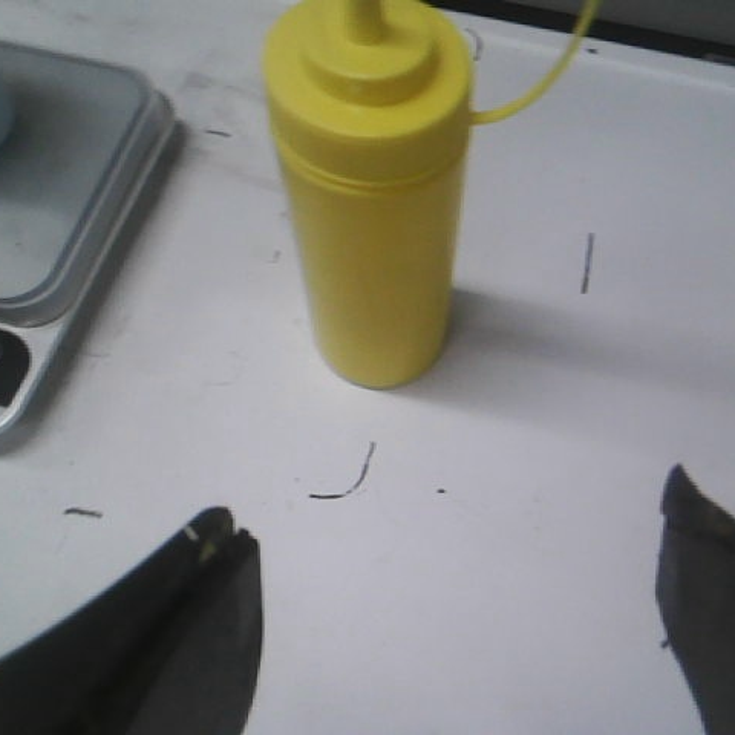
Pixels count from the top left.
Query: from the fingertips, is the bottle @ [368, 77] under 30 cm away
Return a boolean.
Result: True
